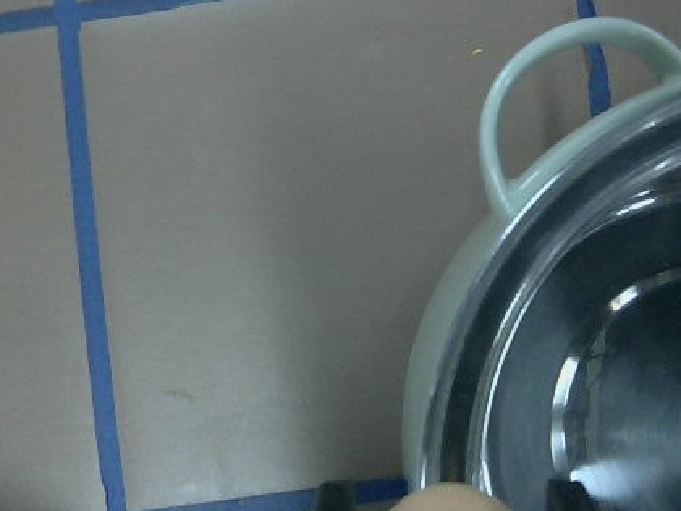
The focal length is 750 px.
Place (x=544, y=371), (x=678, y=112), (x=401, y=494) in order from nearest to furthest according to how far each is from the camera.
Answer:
(x=678, y=112), (x=544, y=371), (x=401, y=494)

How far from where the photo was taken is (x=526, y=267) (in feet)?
0.713

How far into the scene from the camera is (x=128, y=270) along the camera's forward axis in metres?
0.357

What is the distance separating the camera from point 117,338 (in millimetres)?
356

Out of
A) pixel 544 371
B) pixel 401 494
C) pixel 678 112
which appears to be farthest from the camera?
pixel 401 494

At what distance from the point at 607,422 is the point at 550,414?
0.025 m

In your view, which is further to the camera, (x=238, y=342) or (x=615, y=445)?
(x=238, y=342)

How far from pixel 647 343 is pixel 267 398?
6.63 inches

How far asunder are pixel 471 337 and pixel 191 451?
0.608ft

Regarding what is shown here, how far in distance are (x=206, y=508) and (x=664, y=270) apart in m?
0.225

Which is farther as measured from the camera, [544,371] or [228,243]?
[228,243]

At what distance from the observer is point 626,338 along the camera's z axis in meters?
0.292

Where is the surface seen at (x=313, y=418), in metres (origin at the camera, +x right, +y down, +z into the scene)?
(-0.012, 0.075, 0.345)

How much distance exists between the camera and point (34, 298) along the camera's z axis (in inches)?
14.19

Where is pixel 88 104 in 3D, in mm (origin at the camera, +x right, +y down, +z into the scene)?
(-119, -71, 364)

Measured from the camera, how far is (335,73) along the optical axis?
35.4 cm

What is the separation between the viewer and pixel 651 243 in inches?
10.95

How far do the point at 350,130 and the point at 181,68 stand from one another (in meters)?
0.085

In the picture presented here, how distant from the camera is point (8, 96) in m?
0.367

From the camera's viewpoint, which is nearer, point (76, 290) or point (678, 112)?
point (678, 112)

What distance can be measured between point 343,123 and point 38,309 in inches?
6.57

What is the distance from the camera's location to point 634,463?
29.2cm

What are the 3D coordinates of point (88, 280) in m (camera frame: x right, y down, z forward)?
(-0.117, 0.012, 0.359)
